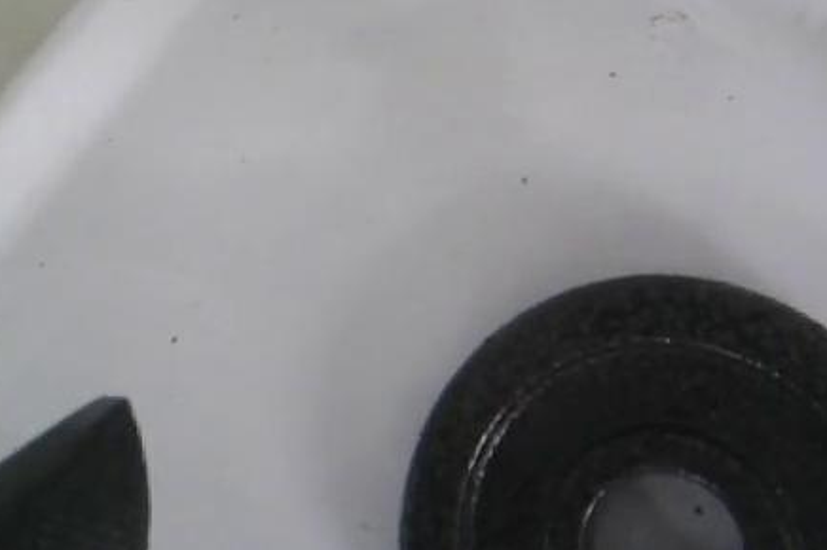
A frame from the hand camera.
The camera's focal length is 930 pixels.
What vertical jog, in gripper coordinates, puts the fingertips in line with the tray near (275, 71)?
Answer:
up 0.029 meters
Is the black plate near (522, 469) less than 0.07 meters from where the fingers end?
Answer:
yes
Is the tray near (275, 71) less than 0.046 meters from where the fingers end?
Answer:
no
